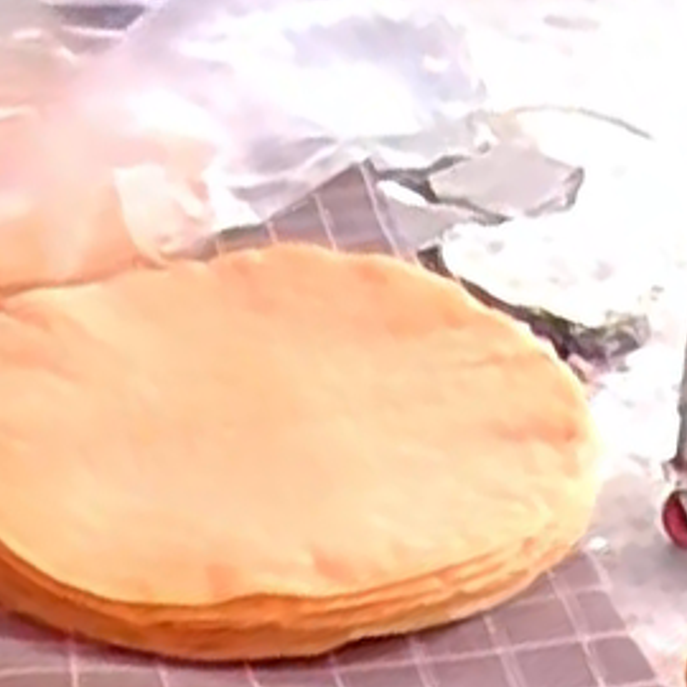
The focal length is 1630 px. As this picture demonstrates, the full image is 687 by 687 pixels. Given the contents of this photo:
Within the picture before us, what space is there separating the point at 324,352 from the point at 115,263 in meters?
0.181

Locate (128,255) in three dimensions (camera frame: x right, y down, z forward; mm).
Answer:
(-139, -56, 1065)

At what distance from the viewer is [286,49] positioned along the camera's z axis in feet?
3.800

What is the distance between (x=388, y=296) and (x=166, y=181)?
0.644ft

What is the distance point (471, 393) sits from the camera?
90.8 cm

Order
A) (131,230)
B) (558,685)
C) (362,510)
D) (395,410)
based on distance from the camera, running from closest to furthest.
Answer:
1. (558,685)
2. (362,510)
3. (395,410)
4. (131,230)

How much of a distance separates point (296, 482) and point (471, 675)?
0.494 ft

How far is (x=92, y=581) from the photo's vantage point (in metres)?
0.749

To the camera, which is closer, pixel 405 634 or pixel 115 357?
pixel 405 634

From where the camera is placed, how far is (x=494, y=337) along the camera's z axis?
38.01 inches

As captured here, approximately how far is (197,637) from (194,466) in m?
0.126

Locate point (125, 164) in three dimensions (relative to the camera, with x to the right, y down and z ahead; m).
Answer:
(-0.141, -0.116, 1.077)

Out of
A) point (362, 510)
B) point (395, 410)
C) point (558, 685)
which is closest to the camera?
point (558, 685)

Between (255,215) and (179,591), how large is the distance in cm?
43.4

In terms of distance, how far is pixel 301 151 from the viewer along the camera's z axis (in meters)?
1.144

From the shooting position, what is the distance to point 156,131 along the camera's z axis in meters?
1.107

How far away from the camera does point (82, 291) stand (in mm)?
1010

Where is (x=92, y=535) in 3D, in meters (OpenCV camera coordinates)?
(-0.120, 0.092, 0.777)

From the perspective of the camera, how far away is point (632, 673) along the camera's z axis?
2.387 feet

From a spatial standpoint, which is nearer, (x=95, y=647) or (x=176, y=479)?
(x=95, y=647)

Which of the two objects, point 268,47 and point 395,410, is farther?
point 268,47

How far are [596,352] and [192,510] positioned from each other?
5.219ft

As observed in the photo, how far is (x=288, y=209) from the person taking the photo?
44.85 inches
